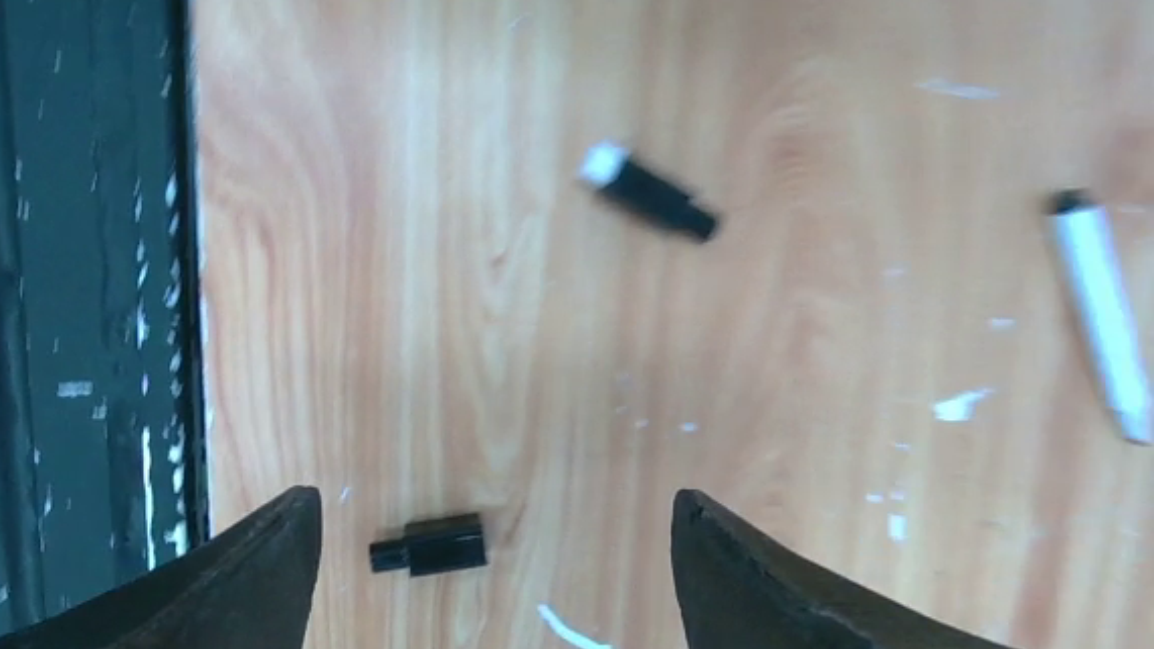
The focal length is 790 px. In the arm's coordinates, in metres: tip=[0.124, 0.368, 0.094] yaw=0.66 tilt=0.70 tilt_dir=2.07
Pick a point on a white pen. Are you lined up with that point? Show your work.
White pen: at (1088, 259)
Going straight down, the gripper lands at: (442, 420)
Gap right in the picture ≈ 0.190 m
Gap up in the picture ≈ 0.045 m
Picture right, in the arm's axes = (cos(yaw), sin(yaw)) = (cos(0.66), sin(0.66)) = (0.790, 0.613)
Picture up, in the arm's axes = (-sin(yaw), cos(yaw)) = (-0.613, 0.790)
Move = gap right × picture right + gap up × picture up = 0.190 × (0.790, 0.613) + 0.045 × (-0.613, 0.790) = (0.123, 0.152) m
Goal = tip + move = (0.124, 0.368) + (0.123, 0.152) = (0.247, 0.520) m
Distance to move = √(0.123² + 0.152²) = 0.196 m
Lined up (within 0.02 m)? 0.196 ≥ 0.02, so no
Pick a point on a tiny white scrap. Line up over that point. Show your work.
Tiny white scrap: at (550, 617)
Going straight down, the gripper lands at: (442, 420)
Gap right in the picture ≈ 0.032 m
Gap up in the picture ≈ -0.063 m
Picture right, in the arm's axes = (cos(yaw), sin(yaw)) = (cos(0.66), sin(0.66)) = (0.790, 0.613)
Picture up, in the arm's axes = (-sin(yaw), cos(yaw)) = (-0.613, 0.790)
Move = gap right × picture right + gap up × picture up = 0.032 × (0.790, 0.613) + (-0.063) × (-0.613, 0.790) = (0.064, -0.030) m
Goal = tip + move = (0.124, 0.368) + (0.064, -0.030) = (0.188, 0.338) m
Distance to move = √(0.064² + (-0.030)²) = 0.071 m
Lined up already (within 0.02 m)? 0.071 ≥ 0.02, so no
